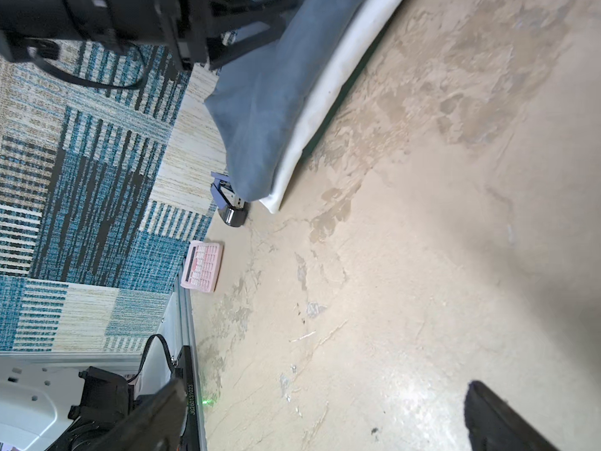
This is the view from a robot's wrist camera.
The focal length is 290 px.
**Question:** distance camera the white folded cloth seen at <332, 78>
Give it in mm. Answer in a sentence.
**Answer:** The white folded cloth seen at <332, 78> is at a depth of 242 millimeters.

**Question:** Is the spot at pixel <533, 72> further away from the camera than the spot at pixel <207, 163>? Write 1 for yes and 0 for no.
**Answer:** 0

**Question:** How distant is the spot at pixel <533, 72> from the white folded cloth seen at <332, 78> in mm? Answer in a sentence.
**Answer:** The Euclidean distance from the white folded cloth seen at <332, 78> to the spot at pixel <533, 72> measures 144 millimeters.

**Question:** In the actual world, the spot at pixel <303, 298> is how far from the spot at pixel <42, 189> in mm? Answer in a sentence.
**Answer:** The spot at pixel <303, 298> and the spot at pixel <42, 189> sit about 520 millimeters from each other.

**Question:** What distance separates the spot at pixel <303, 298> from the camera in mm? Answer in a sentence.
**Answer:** The distance from the camera to the spot at pixel <303, 298> is 262 millimeters.

